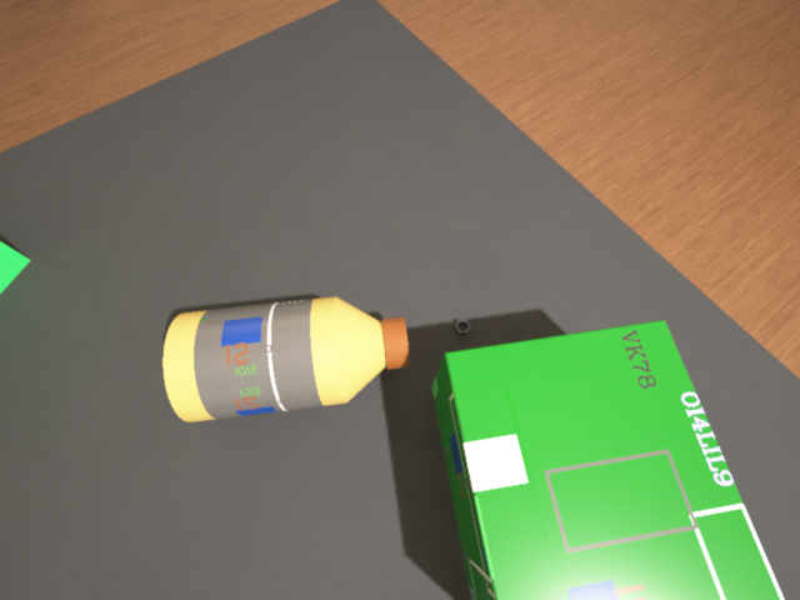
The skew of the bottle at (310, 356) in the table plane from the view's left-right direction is 7°.
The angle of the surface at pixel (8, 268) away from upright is 0°.
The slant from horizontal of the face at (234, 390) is 46°.
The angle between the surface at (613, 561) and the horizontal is 0°.
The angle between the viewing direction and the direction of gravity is 23°.
